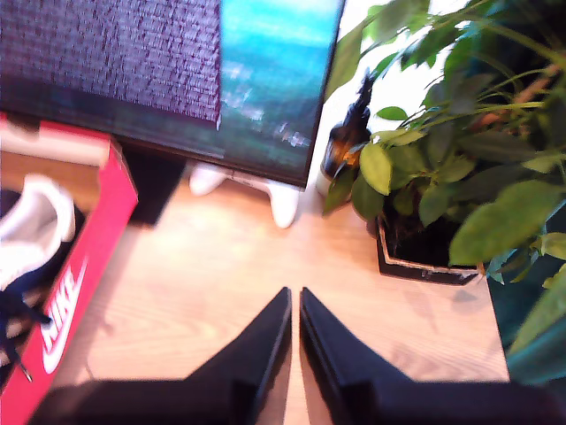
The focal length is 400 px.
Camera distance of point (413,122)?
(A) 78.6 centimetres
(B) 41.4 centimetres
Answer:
B
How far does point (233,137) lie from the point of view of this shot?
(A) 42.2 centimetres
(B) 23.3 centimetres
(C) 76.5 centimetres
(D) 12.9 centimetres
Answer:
A
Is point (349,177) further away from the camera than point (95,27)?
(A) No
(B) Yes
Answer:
B
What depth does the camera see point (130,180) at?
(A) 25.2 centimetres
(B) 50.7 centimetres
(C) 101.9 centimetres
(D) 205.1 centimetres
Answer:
B
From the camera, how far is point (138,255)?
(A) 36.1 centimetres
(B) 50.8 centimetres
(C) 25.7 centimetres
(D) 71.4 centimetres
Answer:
B
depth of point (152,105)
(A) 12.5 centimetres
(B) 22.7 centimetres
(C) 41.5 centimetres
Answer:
C
